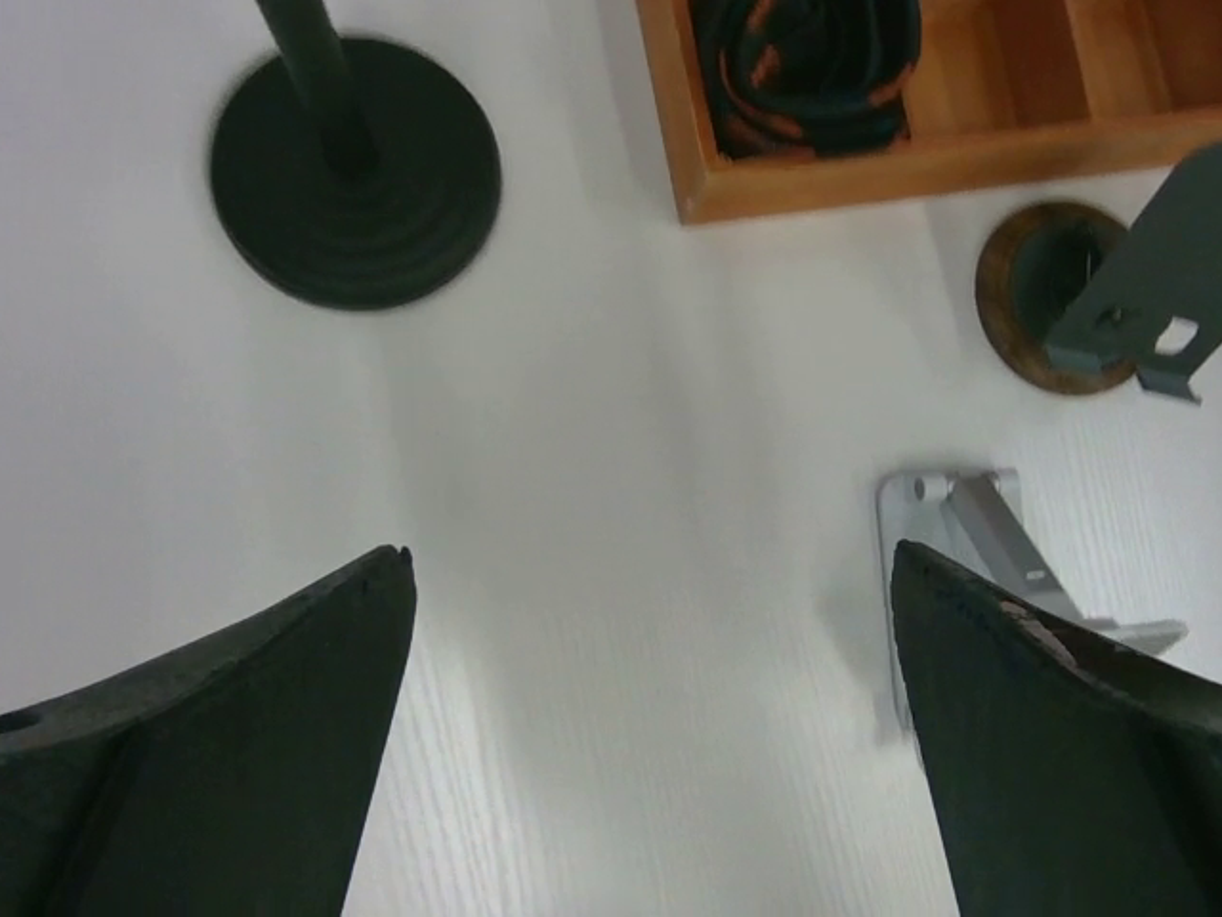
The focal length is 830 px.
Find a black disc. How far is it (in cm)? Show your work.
Pixel: (363, 239)
Edge pixels: (220, 215), (494, 137)
Apparent span = √((494 − 220)² + (215 − 137)²) = 285 px
Physical span ≈ 10.9 cm
Distance = focal length × physical span ÷ apparent span = 830 × 10.9 ÷ 285 = 31.7 cm
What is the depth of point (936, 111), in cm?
37.8
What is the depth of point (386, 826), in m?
0.310
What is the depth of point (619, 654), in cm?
33.1
